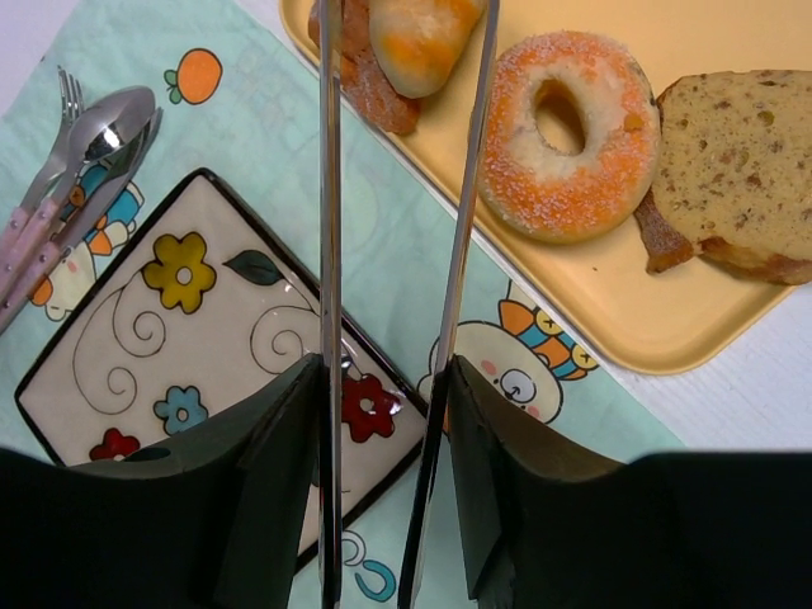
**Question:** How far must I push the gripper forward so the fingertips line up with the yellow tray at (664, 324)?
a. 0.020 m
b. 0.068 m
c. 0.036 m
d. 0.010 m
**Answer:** b

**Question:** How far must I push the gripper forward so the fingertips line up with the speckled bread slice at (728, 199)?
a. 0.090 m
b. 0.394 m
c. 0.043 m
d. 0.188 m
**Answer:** a

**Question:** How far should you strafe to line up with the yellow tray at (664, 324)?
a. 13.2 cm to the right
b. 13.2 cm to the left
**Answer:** a

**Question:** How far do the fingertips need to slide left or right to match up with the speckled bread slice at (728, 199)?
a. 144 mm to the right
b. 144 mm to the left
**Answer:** a

